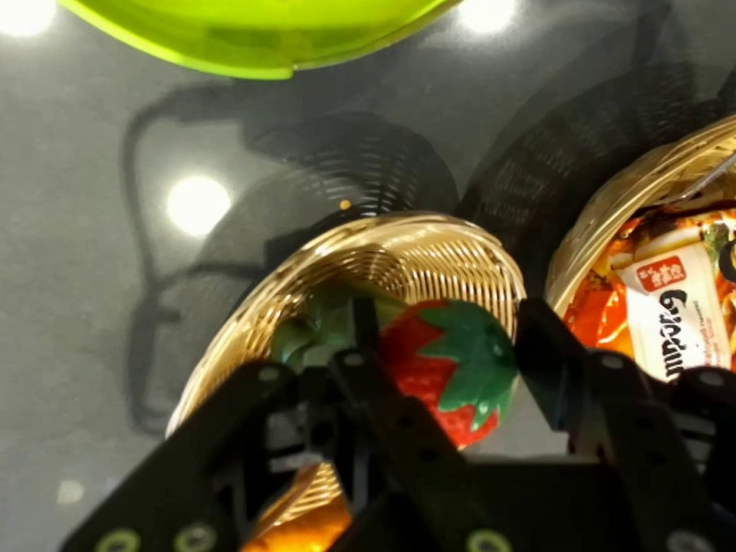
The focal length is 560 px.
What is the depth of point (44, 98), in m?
0.236
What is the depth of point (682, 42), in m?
0.298
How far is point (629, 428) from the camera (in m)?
0.095
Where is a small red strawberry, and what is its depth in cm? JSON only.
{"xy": [446, 347], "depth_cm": 15.3}
